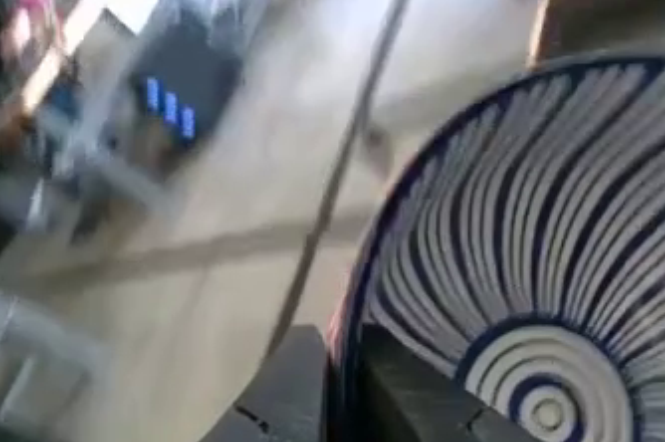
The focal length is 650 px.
[request] For this image, determine the depth of the patterned bowl at 636,259.
[reply] about 147 mm
[request] In order to align with the patterned bowl at 636,259, should the arm translate left or right?
[reply] right
[request] Determine the vertical component, in the gripper camera image, of the patterned bowl at 636,259's offset from the gripper's pointing line.
[reply] 2 mm up
